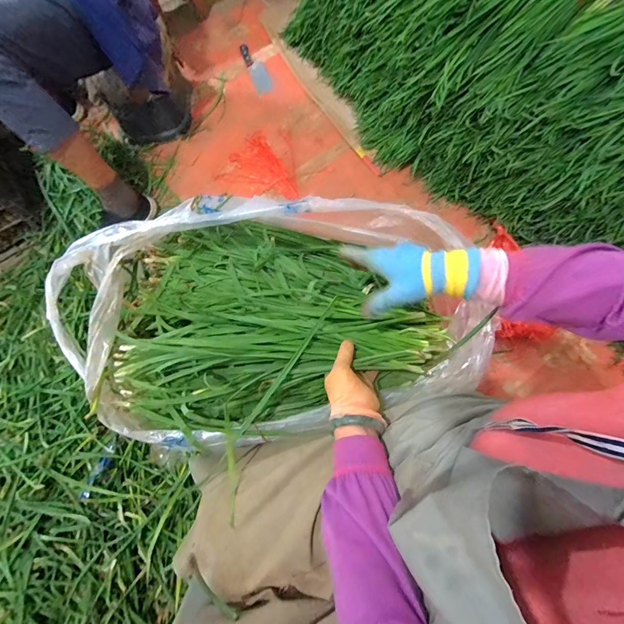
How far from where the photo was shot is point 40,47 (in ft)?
2.120

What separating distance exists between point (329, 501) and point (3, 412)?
0.888 metres

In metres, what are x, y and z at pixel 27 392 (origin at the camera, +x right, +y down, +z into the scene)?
(-0.705, 0.201, 0.757)

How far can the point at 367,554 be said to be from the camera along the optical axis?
26.2 cm

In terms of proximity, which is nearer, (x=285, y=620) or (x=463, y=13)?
(x=285, y=620)

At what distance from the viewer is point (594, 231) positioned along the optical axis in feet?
2.406

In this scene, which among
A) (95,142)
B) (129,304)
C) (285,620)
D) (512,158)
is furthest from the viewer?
(95,142)

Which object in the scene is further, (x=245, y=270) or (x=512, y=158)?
(x=512, y=158)

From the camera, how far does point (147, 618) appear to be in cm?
62.2

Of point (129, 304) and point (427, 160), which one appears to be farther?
point (427, 160)

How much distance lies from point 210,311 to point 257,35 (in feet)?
4.269

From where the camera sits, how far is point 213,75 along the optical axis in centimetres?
115.2

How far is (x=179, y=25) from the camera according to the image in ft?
4.020

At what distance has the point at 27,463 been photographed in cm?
68.3

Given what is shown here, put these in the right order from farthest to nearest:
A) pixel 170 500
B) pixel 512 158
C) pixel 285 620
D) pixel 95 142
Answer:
pixel 95 142, pixel 512 158, pixel 170 500, pixel 285 620

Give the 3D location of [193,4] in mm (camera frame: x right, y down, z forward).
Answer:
(-480, -1244, 1235)

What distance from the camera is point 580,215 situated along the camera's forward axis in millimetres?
732

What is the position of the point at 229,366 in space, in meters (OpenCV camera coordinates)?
(-0.123, 0.081, 0.453)

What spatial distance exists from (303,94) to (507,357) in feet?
3.629

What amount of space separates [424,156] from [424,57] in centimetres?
23.8

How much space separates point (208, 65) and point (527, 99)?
1100 millimetres

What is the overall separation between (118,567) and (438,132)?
1.312 meters

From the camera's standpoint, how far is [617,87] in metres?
0.652
